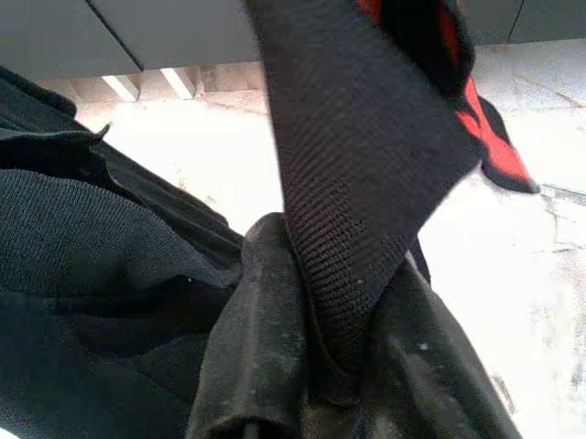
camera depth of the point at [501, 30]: 625 mm.
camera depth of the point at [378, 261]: 60 mm.
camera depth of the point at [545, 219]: 757 mm.
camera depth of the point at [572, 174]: 776 mm.
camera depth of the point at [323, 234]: 62 mm.
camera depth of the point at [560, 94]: 842 mm.
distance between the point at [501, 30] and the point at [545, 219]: 383 mm.
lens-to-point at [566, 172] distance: 780 mm.
